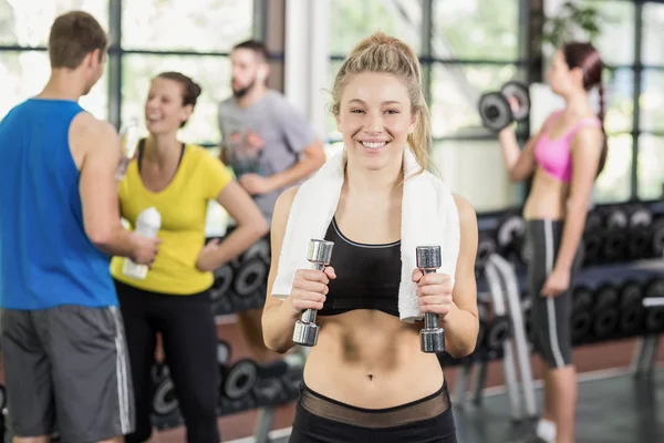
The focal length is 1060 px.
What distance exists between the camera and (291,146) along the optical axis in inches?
173

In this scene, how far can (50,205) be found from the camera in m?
2.55

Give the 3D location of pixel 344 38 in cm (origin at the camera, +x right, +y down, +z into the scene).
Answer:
(8, -118, 685)

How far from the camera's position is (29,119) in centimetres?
254

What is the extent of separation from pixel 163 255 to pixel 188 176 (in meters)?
0.23

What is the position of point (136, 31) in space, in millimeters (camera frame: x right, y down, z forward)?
(-1063, -1033, 5793)

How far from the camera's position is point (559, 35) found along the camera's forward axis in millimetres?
7363

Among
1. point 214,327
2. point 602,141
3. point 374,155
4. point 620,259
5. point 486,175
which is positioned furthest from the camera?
point 486,175

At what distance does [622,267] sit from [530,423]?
152 centimetres

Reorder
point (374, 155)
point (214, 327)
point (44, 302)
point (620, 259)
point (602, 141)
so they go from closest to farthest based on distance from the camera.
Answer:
1. point (374, 155)
2. point (44, 302)
3. point (214, 327)
4. point (602, 141)
5. point (620, 259)

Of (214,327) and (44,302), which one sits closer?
(44,302)

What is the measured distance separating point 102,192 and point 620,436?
8.83 ft

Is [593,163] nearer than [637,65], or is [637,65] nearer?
[593,163]

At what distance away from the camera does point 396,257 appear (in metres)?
1.93

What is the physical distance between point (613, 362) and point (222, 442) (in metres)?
2.64

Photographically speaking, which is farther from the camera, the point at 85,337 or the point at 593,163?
the point at 593,163

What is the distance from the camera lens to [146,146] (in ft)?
10.1

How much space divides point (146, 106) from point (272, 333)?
129 centimetres

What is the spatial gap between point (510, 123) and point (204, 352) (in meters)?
1.76

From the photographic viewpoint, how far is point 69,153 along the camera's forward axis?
99.3 inches

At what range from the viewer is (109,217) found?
8.32 ft

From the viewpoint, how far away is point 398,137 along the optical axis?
1.91m

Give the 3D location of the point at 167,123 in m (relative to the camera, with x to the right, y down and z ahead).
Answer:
(-0.47, -0.28, 3.05)
